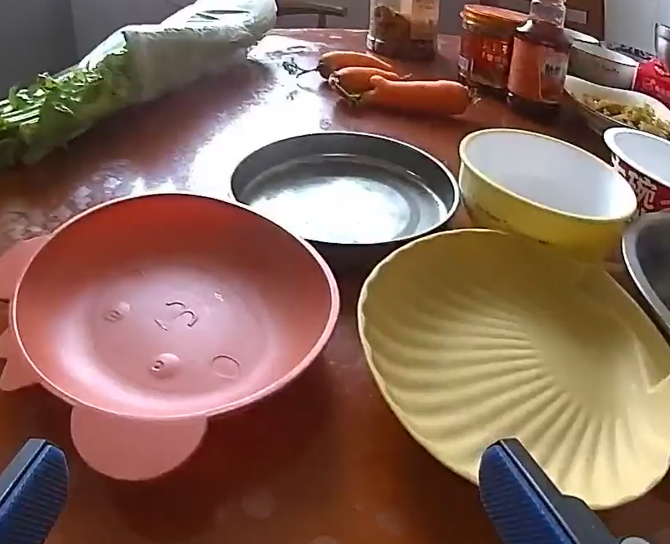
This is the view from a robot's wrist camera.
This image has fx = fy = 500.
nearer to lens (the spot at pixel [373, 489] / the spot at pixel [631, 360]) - the spot at pixel [373, 489]
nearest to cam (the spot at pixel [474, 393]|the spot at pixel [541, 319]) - the spot at pixel [474, 393]
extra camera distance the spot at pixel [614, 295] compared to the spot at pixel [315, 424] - 0.036 m
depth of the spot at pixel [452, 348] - 0.221 m
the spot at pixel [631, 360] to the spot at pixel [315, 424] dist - 0.159 m
